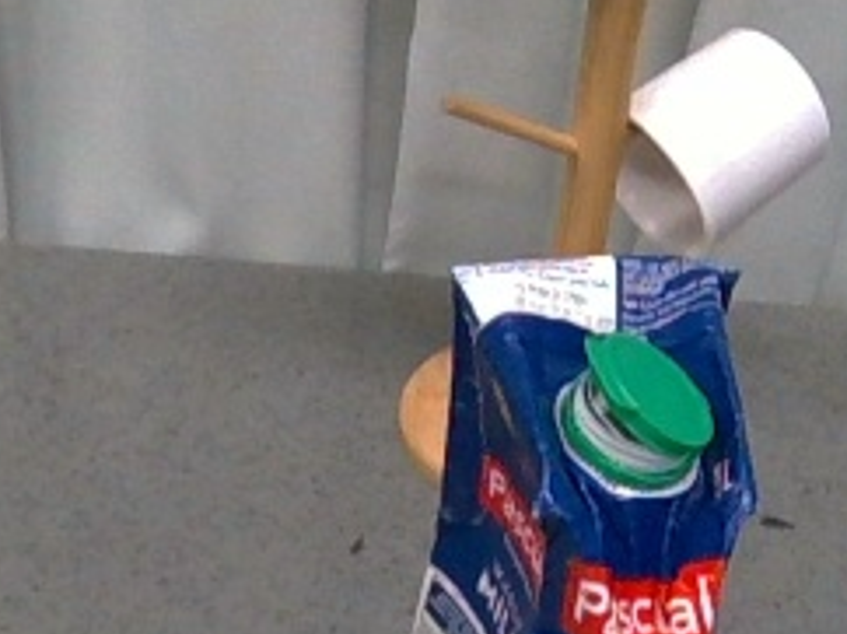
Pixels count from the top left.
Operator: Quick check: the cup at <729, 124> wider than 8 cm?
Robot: no
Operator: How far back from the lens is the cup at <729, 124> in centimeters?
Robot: Roughly 52.2 cm.
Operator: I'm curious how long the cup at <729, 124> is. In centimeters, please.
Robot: Somewhere around 8.8 cm.
